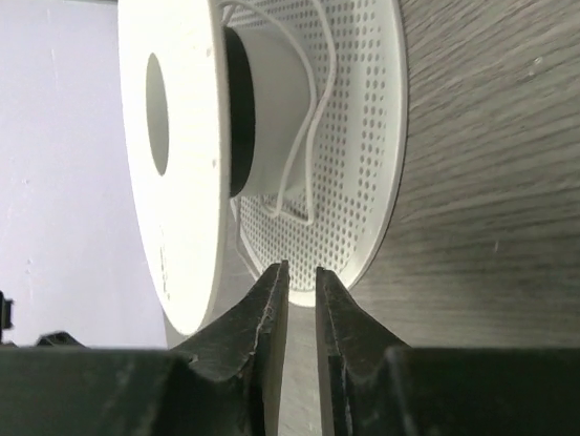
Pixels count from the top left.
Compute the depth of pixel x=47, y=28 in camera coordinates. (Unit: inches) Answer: 28
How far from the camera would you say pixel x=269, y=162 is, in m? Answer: 0.20
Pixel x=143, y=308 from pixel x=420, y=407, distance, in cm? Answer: 75
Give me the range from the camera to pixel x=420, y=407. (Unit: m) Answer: 0.03
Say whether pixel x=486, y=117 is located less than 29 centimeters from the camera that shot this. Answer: yes
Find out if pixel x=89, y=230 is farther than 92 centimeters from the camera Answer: no
